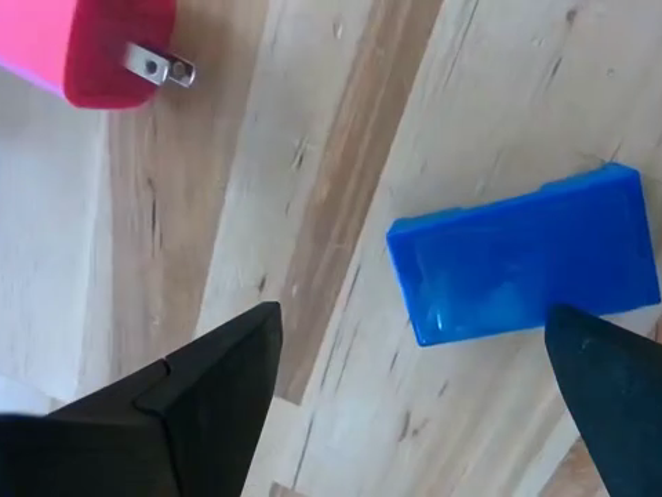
the surface at <611, 428> observed depth:
3.0 inches
the surface at <399, 329> observed depth:
5.5 inches
the small blue block at <523, 271> observed depth:
4.2 inches
the surface at <76, 90> observed depth:
4.4 inches
the surface at <251, 340> observed depth:
3.5 inches
the surface at <424, 254> observed depth:
4.4 inches
d(the surface at <186, 446>, the small blue block at <523, 271>):
3.3 inches
